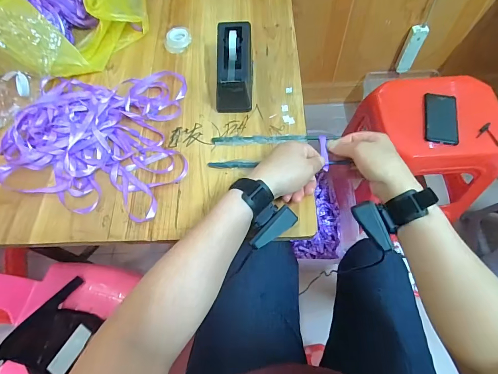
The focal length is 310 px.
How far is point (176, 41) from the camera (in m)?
0.59
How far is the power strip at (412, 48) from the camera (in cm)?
115.2
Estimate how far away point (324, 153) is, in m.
0.47
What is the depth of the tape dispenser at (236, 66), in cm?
52.6
